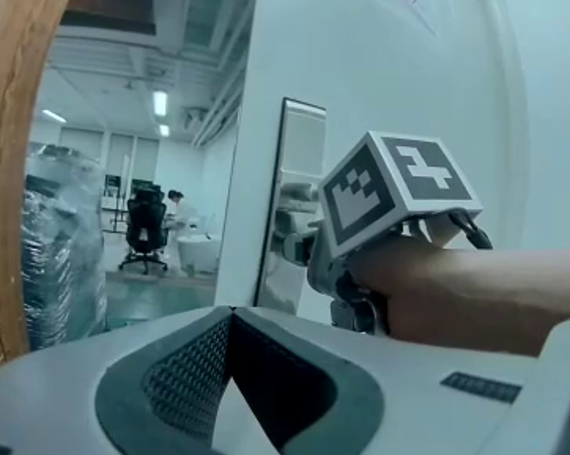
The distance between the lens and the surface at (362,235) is 6.1 in.
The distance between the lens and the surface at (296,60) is 11.3 in.
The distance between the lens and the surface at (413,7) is 15.0 in.
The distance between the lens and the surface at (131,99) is 94.9 in.
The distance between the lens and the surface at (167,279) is 95.3 in.
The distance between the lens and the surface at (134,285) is 79.2 in.
